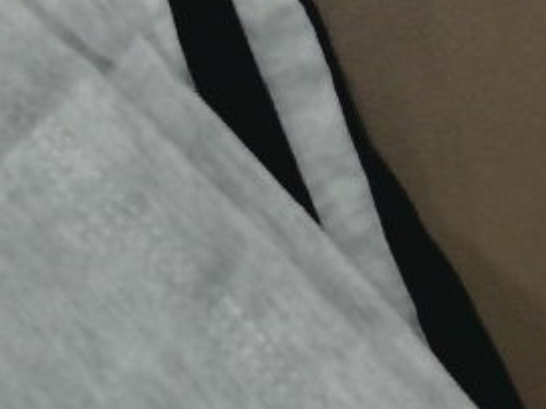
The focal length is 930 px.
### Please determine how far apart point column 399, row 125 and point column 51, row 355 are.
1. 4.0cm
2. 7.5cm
2.

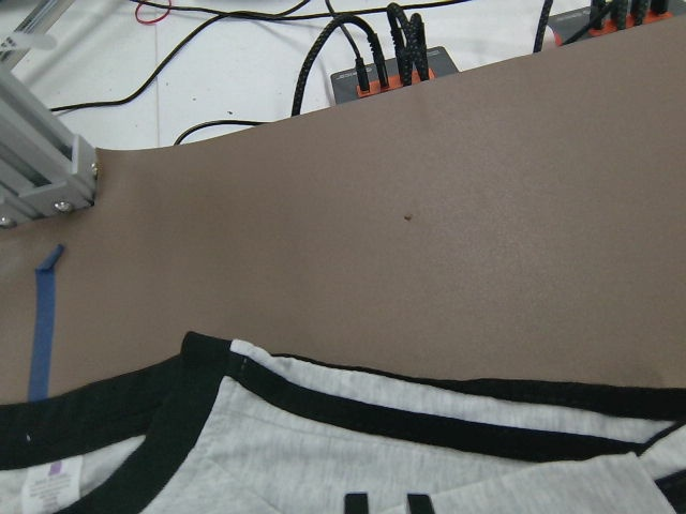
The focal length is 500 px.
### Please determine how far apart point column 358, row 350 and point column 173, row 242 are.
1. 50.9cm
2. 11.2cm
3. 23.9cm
2.

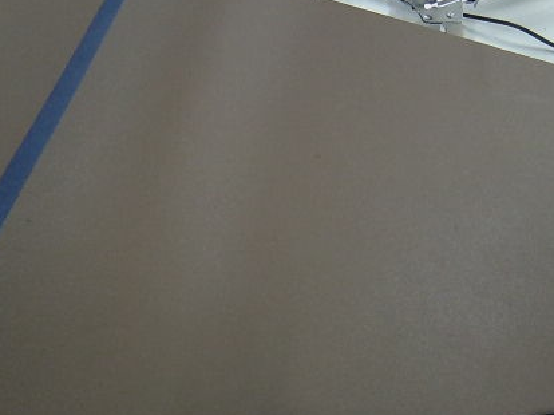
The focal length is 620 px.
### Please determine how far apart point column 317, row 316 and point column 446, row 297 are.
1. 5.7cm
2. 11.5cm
1.

